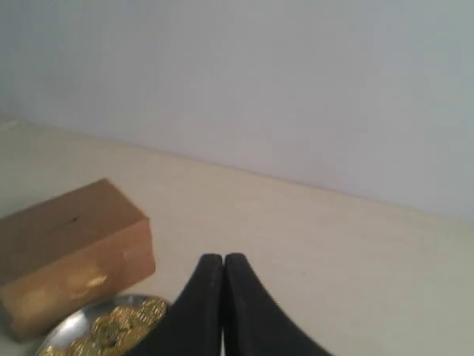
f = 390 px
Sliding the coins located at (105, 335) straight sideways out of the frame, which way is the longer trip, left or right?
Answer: right
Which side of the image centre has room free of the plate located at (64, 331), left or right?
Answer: right
